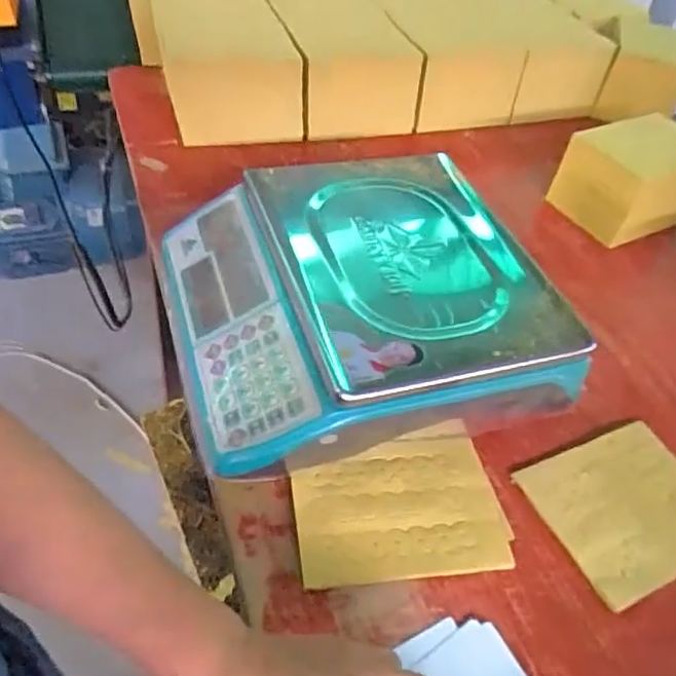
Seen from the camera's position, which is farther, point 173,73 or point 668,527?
point 173,73

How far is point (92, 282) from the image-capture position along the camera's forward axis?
1.32 metres

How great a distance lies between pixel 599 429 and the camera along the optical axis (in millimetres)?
581

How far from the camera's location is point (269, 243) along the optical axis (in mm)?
571

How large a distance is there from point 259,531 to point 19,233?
1212mm

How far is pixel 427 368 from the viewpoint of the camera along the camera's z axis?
1.534 feet

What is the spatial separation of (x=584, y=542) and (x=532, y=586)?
6.1 centimetres

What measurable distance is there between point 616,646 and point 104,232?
1.37 meters

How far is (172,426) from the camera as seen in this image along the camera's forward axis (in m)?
1.13

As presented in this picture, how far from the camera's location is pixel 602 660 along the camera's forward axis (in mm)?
437

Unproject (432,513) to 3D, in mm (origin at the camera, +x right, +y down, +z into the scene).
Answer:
(74, 139, 494)

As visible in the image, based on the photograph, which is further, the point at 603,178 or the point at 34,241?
the point at 34,241

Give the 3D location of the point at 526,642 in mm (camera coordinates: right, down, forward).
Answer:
(133, 215, 440)

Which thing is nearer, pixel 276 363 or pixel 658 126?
pixel 276 363

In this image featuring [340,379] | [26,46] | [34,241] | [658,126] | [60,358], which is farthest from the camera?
[60,358]

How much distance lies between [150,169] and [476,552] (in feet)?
1.97

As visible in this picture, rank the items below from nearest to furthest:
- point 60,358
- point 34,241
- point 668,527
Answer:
point 668,527 → point 34,241 → point 60,358

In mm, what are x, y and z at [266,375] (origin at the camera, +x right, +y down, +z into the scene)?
(-57, 30, 496)

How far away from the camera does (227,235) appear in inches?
23.66

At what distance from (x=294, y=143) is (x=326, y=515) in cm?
53.9

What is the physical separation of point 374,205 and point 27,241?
3.703 ft

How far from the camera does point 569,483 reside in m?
0.53

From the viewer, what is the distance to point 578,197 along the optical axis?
770mm
